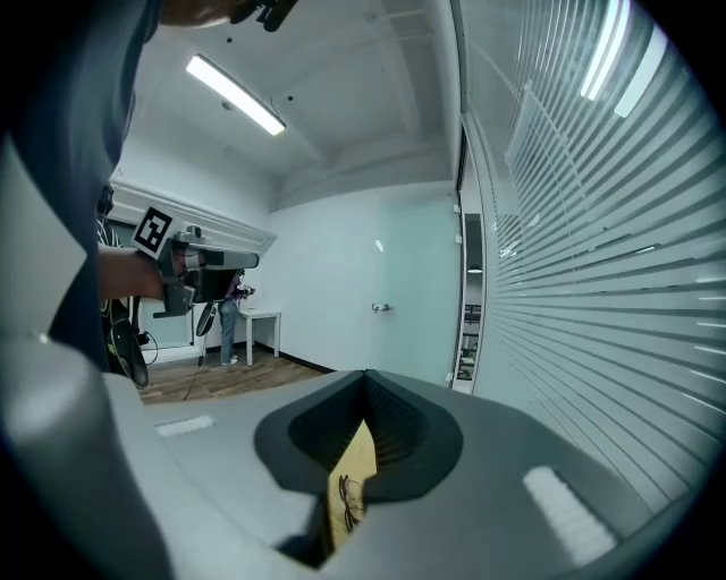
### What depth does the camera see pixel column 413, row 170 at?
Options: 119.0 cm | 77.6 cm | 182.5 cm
182.5 cm

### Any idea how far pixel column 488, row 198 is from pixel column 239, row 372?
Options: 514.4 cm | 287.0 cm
287.0 cm

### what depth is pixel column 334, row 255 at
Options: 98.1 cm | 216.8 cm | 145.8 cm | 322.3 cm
216.8 cm

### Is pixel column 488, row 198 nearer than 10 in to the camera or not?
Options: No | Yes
No

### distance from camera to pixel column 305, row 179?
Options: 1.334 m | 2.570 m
2.570 m

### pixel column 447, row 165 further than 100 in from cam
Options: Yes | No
No

